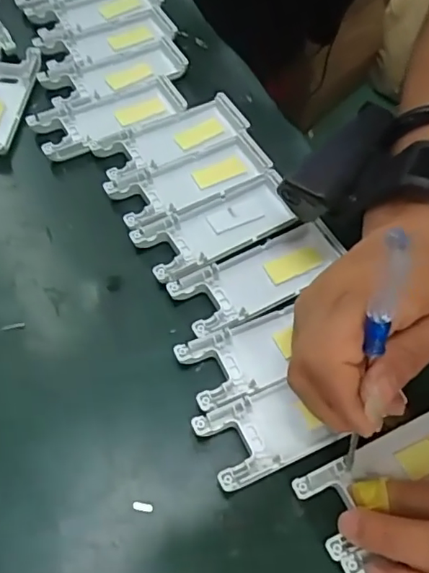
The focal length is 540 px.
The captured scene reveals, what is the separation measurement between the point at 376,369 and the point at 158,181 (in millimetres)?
200

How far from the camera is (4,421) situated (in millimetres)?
270

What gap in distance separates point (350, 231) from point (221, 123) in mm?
134

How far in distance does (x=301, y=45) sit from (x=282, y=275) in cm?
72.7

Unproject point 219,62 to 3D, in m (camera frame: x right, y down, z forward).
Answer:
(0.004, -0.171, 0.422)

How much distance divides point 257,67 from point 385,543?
2.826ft

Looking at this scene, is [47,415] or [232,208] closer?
[47,415]

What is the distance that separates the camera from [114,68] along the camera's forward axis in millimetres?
412

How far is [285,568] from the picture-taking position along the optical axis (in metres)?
0.244

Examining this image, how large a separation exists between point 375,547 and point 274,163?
0.235 metres

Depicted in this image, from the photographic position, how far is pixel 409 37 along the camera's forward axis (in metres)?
1.497

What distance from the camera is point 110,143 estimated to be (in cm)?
36.7

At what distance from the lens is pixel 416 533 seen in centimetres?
21.9

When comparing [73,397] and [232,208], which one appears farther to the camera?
[232,208]

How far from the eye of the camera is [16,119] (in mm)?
377

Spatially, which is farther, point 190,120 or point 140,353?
point 190,120

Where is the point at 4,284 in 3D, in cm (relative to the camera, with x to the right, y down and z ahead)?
(-12.3, -0.1, 31.5)

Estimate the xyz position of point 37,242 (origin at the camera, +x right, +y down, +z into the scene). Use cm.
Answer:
(-10.9, -2.7, 33.2)

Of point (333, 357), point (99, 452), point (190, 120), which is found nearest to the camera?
point (333, 357)

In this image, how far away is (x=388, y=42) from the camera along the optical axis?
1.477 meters

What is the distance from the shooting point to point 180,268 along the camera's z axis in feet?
1.038

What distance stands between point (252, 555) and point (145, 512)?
0.179 ft

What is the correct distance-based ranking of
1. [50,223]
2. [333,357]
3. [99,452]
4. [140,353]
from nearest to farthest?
[333,357] → [99,452] → [140,353] → [50,223]
